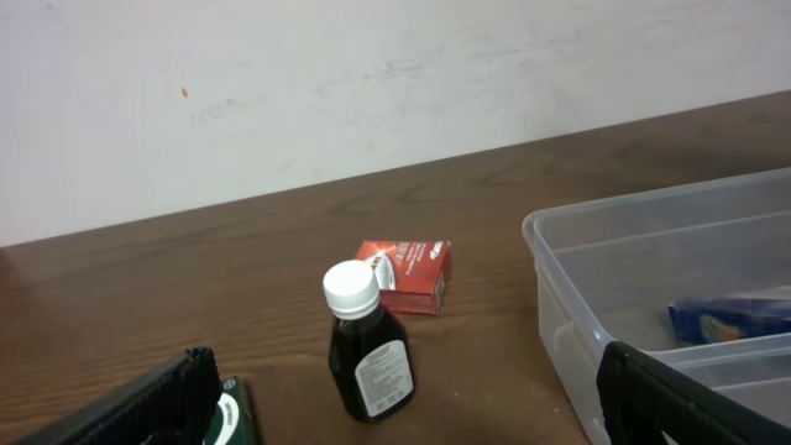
Measured across, the white cap comes to three centimetres.
Between the green box seen at (229, 414) and the red box seen at (406, 275), the nearer to the camera turns out to be the green box.
